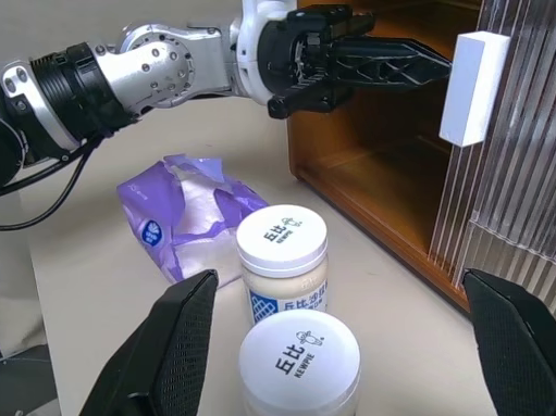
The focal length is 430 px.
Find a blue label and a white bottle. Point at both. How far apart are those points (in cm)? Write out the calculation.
Blue label: pixel (151, 234), depth ≈ 31.2 cm
White bottle: pixel (299, 355), depth ≈ 17.3 cm
Gap across the image ≈ 12.3 cm
Depth gap = 31.2 - 17.3 = 13.9 cm
Total distance = √(gap across the image² + depth gap²) = √(12.3² + 13.9²) = 18.6 cm
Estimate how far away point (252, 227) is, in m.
0.242
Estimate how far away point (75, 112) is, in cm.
27.6
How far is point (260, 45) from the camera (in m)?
0.275
